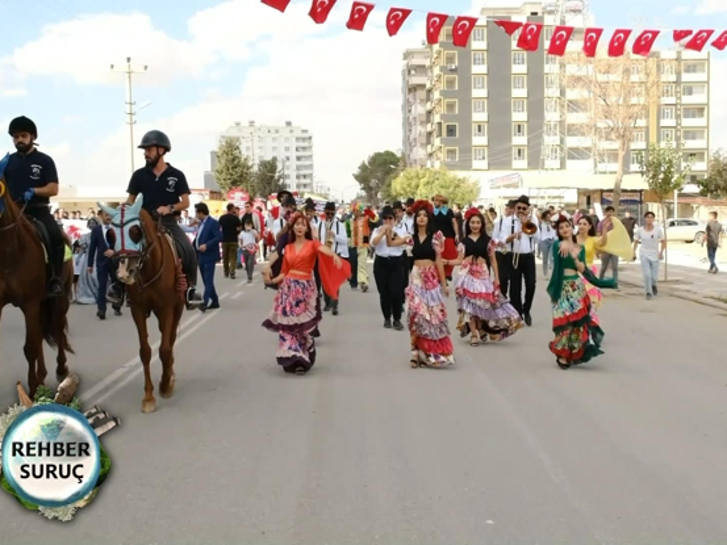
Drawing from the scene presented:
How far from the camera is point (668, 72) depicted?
6319 cm

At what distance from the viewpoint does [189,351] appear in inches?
488

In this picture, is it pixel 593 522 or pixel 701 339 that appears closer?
pixel 593 522

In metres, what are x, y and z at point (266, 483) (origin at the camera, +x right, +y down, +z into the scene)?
(-0.61, 1.33, 6.09)

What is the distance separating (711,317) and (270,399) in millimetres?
10692

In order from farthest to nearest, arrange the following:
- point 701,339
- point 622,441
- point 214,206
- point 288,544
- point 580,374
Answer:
point 214,206
point 701,339
point 580,374
point 622,441
point 288,544

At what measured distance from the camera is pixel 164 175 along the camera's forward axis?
9.54 meters

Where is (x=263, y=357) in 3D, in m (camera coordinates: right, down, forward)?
(-1.21, 1.04, 11.78)

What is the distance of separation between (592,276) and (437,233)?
1962 mm

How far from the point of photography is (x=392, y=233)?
1253 cm

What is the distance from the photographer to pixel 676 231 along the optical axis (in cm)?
5227

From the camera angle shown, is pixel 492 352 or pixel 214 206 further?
pixel 214 206

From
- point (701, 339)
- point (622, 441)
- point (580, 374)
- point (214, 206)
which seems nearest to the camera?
point (622, 441)

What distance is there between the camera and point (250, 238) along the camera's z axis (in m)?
26.0

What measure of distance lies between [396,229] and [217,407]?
33.6ft

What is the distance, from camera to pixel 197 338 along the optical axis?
13.8 metres

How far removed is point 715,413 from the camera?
8.38 m

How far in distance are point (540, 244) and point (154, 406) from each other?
22.6m

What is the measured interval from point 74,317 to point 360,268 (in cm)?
775

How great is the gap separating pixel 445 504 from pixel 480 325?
762 centimetres

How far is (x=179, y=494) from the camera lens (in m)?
5.85

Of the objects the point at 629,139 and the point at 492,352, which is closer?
the point at 492,352

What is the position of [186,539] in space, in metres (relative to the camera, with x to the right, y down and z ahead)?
(-0.92, 1.39, 5.06)
